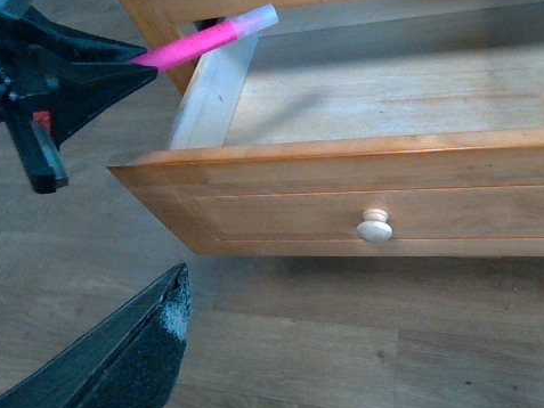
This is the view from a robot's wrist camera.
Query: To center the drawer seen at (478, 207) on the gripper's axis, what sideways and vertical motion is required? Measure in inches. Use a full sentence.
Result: Aligning the claw with the drawer seen at (478, 207) in gripper coordinates takes 3.6 inches to the right and 4.1 inches down.
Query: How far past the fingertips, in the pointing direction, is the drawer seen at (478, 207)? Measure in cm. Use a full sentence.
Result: Along the tool axis, the drawer seen at (478, 207) sits beyond the tool tip by 17.8 centimeters.
